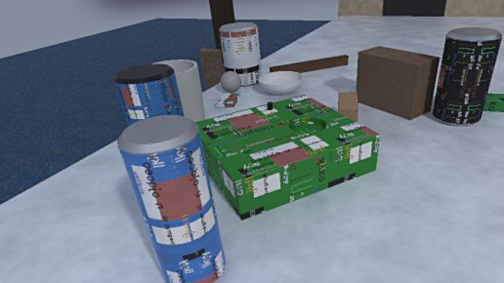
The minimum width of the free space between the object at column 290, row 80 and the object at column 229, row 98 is 39 millimeters.
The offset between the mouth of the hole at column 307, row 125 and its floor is 9 millimeters.
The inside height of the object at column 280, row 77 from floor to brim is 22 millimeters.
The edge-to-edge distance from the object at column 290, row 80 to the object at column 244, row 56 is 29 millimeters.
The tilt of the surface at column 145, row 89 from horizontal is 90 deg.
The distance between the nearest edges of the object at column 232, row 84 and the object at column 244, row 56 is 7 millimeters.
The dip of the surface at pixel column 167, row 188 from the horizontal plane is 90 deg.
